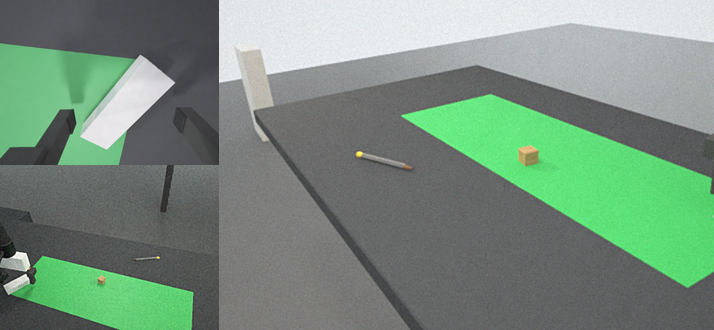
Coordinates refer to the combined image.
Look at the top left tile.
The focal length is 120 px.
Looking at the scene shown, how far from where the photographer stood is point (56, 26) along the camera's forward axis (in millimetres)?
106

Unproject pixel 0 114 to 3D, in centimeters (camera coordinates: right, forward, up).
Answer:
(-13.0, 14.0, -3.8)

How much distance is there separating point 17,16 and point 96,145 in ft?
0.565

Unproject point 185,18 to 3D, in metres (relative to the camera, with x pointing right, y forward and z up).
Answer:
(0.070, 0.107, 0.058)

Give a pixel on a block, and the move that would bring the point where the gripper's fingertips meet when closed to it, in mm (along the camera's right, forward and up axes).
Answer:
[125,102], offset (1, -4, 14)

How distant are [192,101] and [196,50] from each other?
0.062m

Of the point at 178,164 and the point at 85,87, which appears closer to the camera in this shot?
the point at 85,87

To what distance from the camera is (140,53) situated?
0.387ft

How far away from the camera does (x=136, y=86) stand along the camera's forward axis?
0.109 meters

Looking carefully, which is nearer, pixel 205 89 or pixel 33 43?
pixel 33 43

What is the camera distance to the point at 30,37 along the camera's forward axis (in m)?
0.109

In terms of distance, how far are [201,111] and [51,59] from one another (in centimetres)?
18.7

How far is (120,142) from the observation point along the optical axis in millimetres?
166

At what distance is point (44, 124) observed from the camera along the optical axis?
5.83 inches

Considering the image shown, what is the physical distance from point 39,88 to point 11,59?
38 mm

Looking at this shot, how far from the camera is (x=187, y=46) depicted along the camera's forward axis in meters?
0.117

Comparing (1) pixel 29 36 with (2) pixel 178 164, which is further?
(2) pixel 178 164

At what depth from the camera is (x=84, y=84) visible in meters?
0.129
